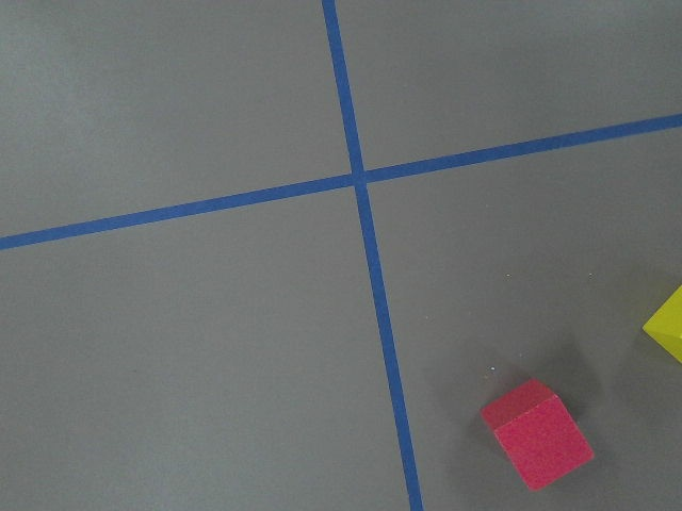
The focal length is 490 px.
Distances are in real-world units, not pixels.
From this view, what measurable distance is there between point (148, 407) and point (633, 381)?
1.269 feet

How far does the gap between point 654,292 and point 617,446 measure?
124 millimetres

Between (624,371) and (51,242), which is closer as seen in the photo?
(624,371)

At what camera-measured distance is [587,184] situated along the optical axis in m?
0.387

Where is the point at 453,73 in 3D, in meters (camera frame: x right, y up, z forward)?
(0.090, 0.147, 0.394)

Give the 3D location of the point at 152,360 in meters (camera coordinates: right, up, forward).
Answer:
(-0.154, -0.084, 0.406)

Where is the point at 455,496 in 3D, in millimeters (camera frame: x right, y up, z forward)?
(91, -189, 391)

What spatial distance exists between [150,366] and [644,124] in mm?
438

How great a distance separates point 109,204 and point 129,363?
13.2 centimetres

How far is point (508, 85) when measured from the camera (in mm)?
392

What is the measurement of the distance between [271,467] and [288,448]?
2.1 cm

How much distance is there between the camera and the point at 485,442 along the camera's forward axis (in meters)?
0.390

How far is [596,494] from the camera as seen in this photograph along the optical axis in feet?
1.263

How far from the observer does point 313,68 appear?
0.401 meters

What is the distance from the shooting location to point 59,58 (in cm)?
41.3

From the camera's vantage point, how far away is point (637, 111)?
15.19 inches

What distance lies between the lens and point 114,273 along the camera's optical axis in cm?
40.8

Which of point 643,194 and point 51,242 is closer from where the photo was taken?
point 643,194

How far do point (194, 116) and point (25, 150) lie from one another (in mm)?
148

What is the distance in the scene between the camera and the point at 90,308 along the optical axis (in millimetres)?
409
